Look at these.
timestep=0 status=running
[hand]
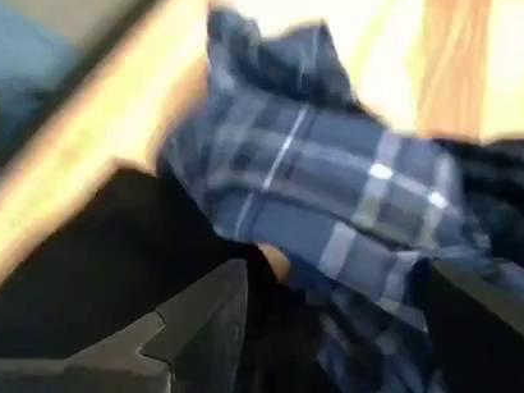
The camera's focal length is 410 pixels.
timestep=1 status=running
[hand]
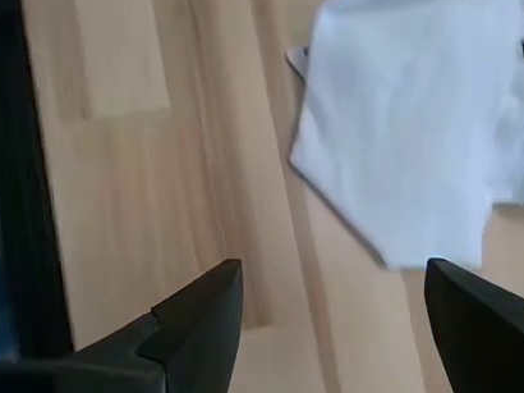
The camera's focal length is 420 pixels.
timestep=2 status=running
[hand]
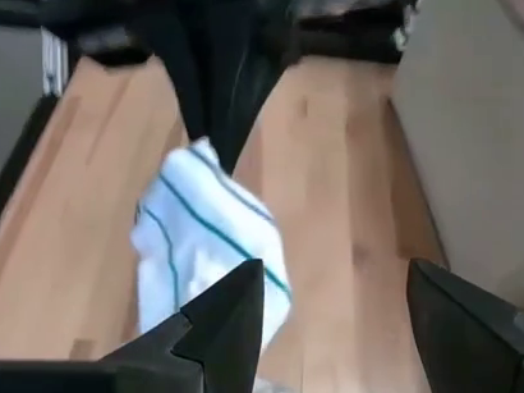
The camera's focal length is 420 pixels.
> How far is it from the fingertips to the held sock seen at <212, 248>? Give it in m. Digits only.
0.07
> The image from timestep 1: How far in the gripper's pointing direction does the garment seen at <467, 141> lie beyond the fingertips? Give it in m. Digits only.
0.07
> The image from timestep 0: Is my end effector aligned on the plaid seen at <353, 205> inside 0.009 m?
No.
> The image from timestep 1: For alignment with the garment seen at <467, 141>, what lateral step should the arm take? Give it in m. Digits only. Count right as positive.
+0.06
